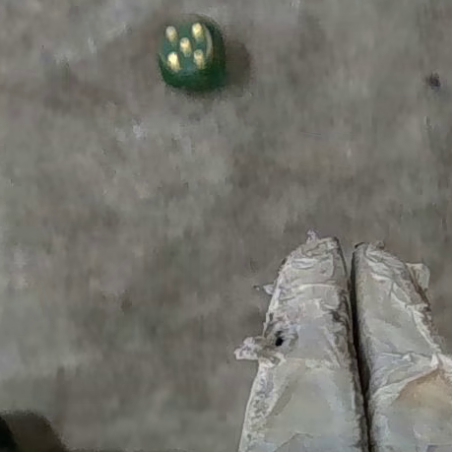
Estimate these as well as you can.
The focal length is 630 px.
Prompt: From this photo, how wide is the dark green die?
Response: about 5.6 centimeters

Prompt: What depth does the camera see the dark green die at?
Response: about 52.5 centimeters

